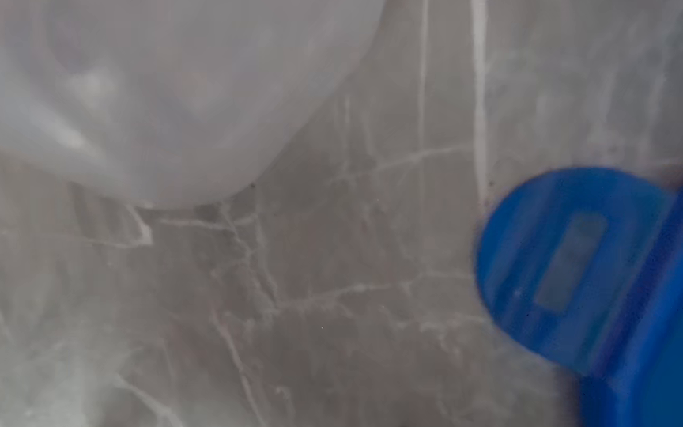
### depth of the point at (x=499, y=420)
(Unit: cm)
10.9 centimeters

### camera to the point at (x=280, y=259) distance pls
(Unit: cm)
10.6 centimeters

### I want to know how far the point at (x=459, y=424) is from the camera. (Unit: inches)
4.3 inches

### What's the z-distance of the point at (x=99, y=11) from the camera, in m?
0.103 meters

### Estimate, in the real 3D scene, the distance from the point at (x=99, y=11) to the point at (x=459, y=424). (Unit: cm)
10.4 centimeters

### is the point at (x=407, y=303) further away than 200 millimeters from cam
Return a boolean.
False

